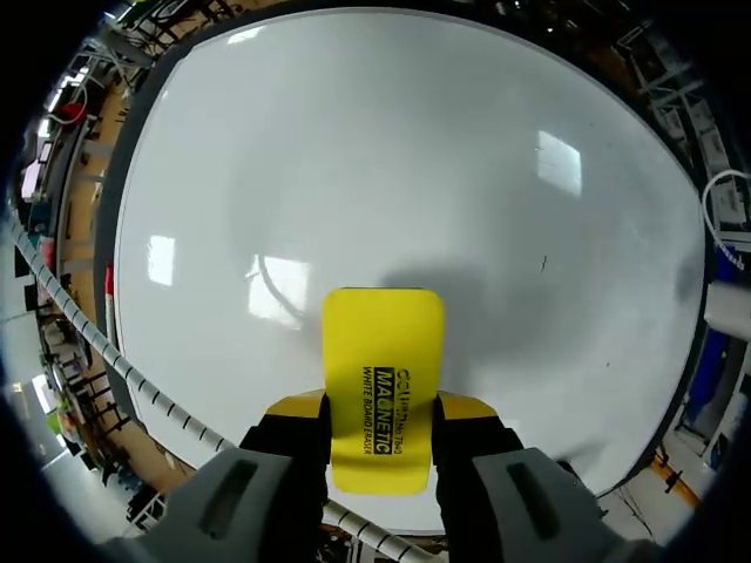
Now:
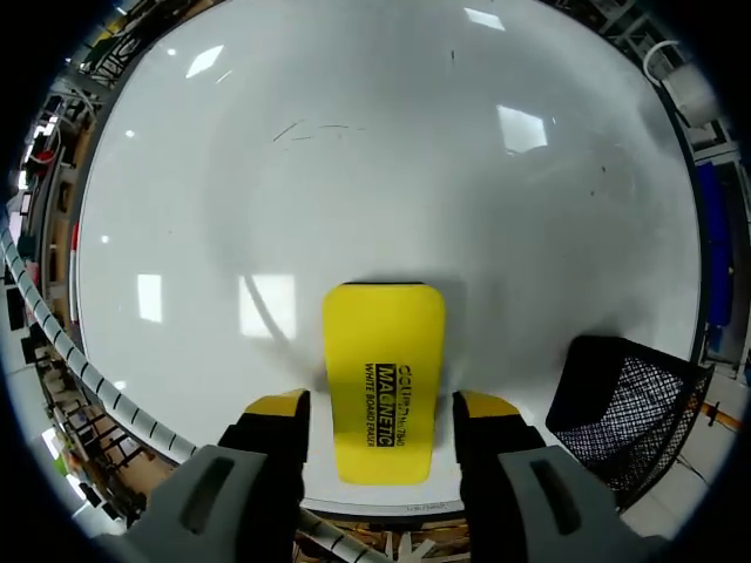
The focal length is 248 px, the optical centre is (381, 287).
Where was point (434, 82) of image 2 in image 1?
[515, 308]
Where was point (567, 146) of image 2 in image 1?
[588, 356]
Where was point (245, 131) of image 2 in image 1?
hidden
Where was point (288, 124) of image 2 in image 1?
hidden
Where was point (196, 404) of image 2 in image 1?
hidden
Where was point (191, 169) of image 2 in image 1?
[277, 332]
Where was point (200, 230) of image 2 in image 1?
[295, 391]
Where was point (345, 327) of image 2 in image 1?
moved
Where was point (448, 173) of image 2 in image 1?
[492, 394]
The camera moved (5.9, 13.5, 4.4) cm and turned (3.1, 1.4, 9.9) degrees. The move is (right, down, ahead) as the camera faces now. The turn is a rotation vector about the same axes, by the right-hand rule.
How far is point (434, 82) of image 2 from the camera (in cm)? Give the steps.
Match in image 1: (515, 308)
Lens distortion: too large to triangulate
Estimated depth: about 11.3 cm
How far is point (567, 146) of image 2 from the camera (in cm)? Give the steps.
Match in image 1: (588, 356)
Lens distortion: too large to triangulate
Estimated depth: about 11.3 cm
